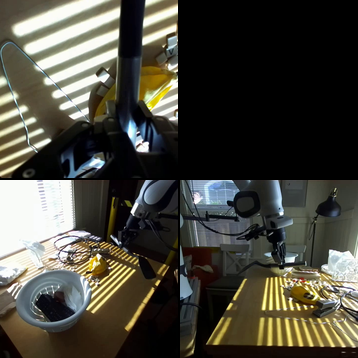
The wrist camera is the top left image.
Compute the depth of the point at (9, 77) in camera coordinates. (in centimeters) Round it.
Looks like 30 cm.
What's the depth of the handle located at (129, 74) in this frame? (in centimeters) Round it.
14 cm.
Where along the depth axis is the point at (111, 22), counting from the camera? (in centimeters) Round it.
29 cm from the camera.
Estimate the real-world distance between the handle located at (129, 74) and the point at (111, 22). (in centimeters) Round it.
About 18 cm.
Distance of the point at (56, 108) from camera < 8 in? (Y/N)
N
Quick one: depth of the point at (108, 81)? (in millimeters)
Approximately 341 mm.
